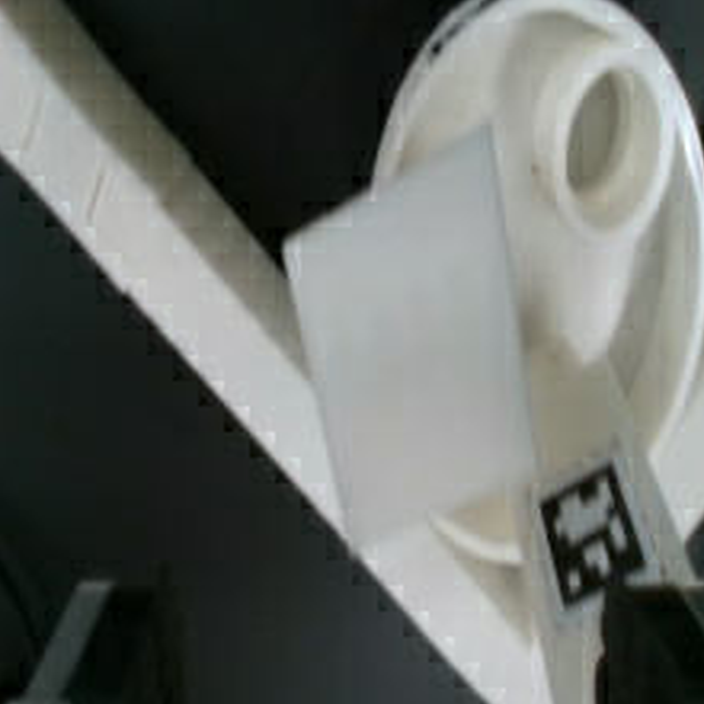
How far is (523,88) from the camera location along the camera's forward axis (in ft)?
0.514

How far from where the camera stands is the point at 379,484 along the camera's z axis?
3.58 inches

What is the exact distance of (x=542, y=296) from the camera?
171mm

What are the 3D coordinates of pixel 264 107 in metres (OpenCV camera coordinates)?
(-0.030, -0.047, 0.174)

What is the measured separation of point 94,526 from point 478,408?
19.2 centimetres

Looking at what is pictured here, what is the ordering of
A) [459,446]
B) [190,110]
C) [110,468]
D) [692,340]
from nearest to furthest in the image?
[459,446]
[692,340]
[190,110]
[110,468]

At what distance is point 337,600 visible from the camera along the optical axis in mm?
221

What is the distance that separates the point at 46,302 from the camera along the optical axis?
0.196 m

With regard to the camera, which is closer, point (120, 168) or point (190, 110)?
point (120, 168)

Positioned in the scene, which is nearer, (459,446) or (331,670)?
(459,446)

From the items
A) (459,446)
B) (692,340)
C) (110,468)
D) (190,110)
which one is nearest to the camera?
(459,446)

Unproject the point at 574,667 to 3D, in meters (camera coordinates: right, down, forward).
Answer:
(0.052, 0.041, 0.118)

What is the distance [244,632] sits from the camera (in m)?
0.228

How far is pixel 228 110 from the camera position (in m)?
0.175

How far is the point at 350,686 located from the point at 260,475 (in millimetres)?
72

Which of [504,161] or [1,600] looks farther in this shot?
[1,600]

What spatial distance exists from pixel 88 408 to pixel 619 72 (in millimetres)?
203

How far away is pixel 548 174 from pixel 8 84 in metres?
0.157

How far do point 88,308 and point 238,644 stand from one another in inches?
4.07

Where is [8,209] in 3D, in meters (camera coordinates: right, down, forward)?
(-0.127, -0.030, 0.188)

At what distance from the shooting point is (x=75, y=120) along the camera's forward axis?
148 millimetres

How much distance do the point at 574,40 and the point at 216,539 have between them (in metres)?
0.171

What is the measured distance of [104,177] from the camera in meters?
0.151
